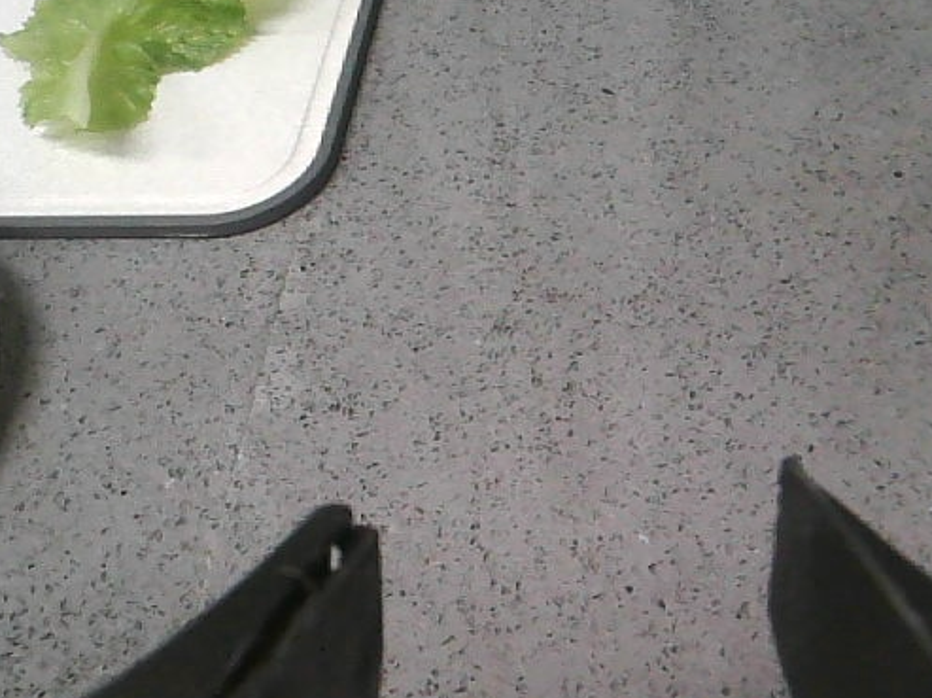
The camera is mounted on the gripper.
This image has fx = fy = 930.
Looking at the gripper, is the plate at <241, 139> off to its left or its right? Left for the plate at <241, 139>.
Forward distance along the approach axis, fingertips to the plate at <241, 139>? 29.4cm more.
